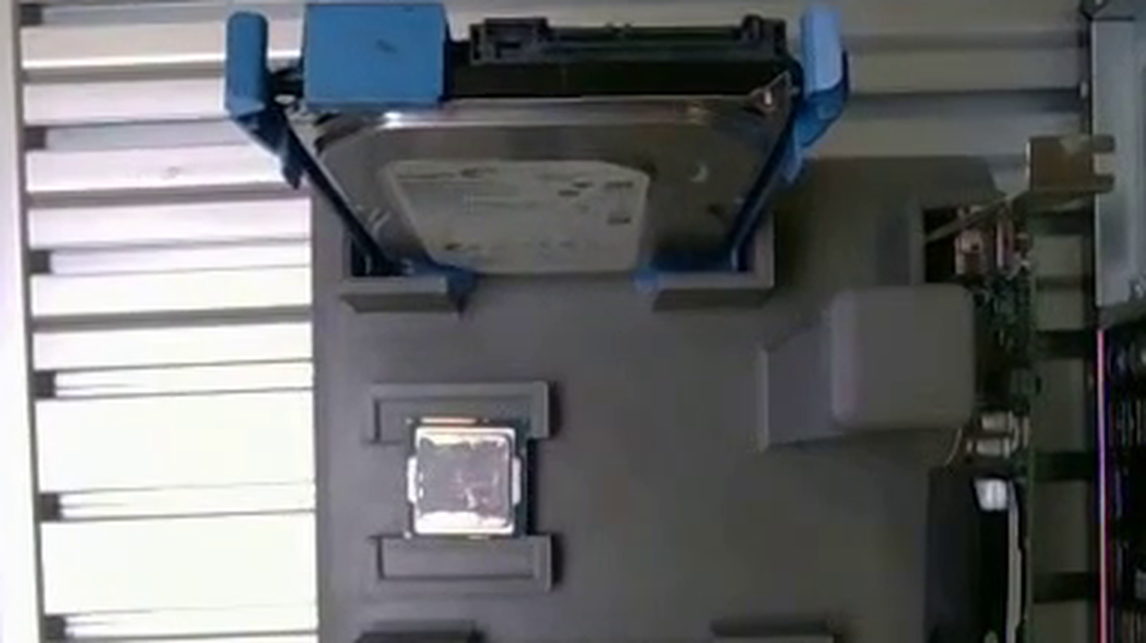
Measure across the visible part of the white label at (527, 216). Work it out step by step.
True size ≈ 5.9 cm
Endpoints: (405, 215), (643, 218)
Size in the image = √((643 − 405)² + (218 − 215)²) = 238 px
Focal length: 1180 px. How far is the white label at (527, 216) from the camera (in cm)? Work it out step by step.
Depth = focal length × true size ÷ size in the image = 1180 × 5.9 ÷ 238 = 29.3 cm
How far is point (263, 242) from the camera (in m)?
0.375
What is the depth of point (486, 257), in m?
0.336
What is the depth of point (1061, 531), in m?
0.379
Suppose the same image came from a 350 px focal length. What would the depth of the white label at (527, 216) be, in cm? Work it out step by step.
Depth = focal length × true size ÷ size in the image = 350 × 5.9 ÷ 238 = 8.7 cm
